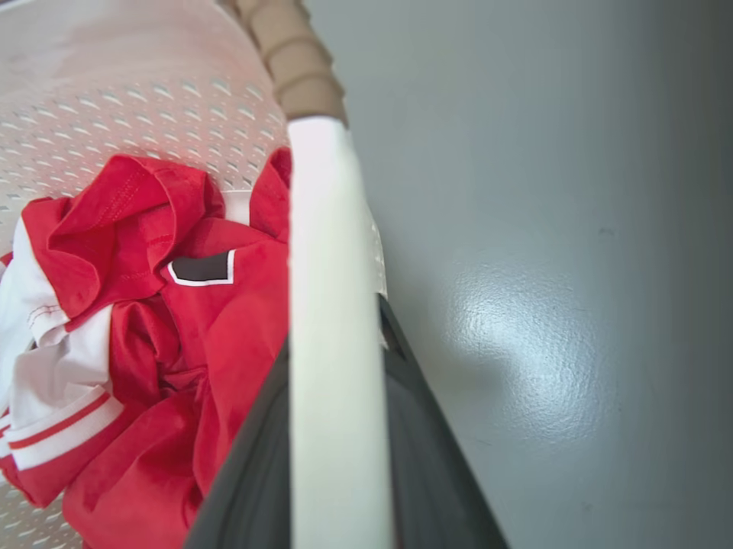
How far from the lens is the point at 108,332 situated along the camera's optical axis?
6.34 inches

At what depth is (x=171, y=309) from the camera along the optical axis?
0.557ft

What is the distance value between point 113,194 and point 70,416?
0.331 feet

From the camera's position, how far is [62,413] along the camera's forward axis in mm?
141

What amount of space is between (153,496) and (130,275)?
0.327 feet

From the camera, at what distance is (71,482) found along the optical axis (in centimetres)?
14.8

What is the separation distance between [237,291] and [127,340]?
0.064 m

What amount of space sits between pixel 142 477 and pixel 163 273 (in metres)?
0.088

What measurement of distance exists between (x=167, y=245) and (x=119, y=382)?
0.068m

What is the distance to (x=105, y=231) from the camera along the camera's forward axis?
172 millimetres

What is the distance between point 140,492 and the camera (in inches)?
5.51

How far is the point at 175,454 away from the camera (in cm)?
15.3

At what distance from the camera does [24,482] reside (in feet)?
0.455

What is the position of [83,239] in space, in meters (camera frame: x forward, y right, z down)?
(0.167, -0.137, -0.017)

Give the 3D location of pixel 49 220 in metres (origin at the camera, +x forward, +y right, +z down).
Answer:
(0.168, -0.157, -0.027)

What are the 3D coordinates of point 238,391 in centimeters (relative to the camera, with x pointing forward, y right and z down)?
(13.5, -4.8, 4.4)

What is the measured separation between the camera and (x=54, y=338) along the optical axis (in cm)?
15.7

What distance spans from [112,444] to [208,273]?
86 millimetres
